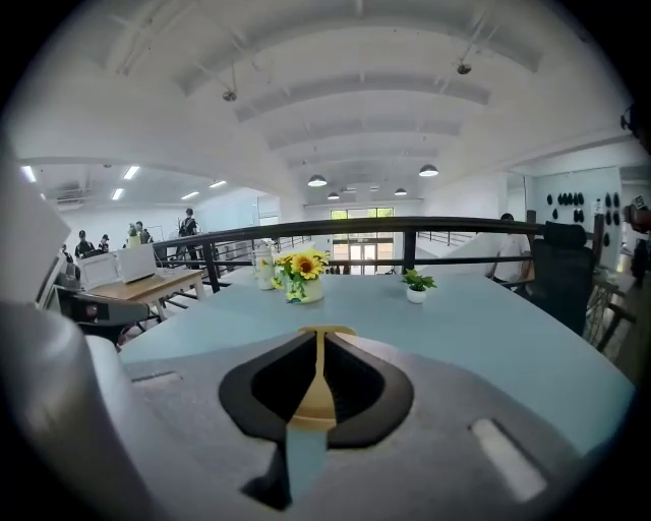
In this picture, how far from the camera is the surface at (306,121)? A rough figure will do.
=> approximately 3.0 m
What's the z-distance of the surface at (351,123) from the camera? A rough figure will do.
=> approximately 3.0 m
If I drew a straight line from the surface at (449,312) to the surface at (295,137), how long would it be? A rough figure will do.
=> approximately 4.8 m
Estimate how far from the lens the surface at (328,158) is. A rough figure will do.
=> approximately 4.4 m
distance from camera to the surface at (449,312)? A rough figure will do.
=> approximately 0.3 m
